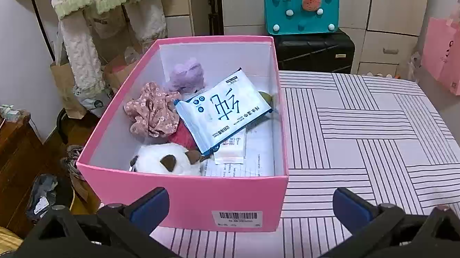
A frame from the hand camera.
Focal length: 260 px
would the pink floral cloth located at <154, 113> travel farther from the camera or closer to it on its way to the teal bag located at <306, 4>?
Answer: farther
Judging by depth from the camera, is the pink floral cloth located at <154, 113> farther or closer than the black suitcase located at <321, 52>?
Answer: closer
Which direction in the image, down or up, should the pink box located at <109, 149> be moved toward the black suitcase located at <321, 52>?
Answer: up
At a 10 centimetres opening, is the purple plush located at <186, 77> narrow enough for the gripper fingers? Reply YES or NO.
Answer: YES
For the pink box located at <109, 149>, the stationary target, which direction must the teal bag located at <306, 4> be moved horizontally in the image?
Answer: left
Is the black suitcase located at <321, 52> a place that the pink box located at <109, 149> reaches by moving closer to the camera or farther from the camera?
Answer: farther
